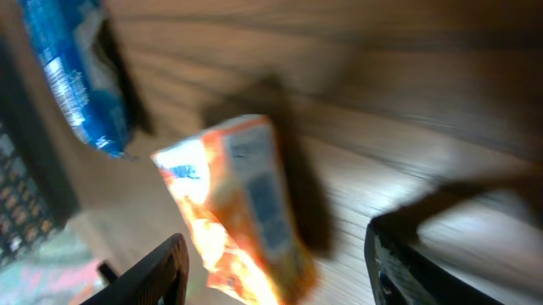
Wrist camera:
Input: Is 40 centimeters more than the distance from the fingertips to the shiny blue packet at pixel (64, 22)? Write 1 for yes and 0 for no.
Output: 1
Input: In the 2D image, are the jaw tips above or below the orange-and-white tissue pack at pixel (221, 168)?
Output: below
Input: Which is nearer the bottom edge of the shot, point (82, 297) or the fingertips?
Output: point (82, 297)
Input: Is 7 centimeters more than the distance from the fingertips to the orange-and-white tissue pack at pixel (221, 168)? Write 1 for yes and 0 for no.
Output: 1
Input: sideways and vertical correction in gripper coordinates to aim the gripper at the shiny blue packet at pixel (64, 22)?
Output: 10.7 centimeters left, 7.3 centimeters up
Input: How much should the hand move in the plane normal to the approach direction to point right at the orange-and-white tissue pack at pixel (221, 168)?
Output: 1.5 centimeters left, 2.8 centimeters up
